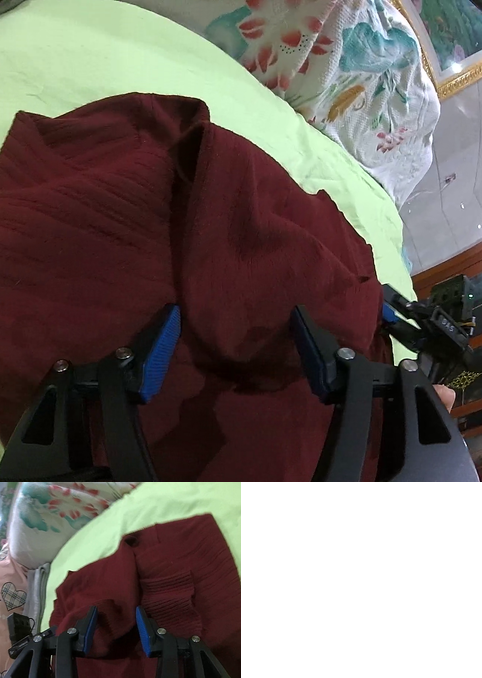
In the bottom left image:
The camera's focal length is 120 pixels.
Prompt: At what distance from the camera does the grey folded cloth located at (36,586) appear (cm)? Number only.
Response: 54.4

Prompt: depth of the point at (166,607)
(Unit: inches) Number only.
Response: 4.4

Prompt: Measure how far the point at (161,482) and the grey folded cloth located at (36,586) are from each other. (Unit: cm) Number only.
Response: 71.5

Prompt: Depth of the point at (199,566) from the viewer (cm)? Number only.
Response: 10.8

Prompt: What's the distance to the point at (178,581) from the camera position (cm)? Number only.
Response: 11.6

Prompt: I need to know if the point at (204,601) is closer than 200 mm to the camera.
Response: yep

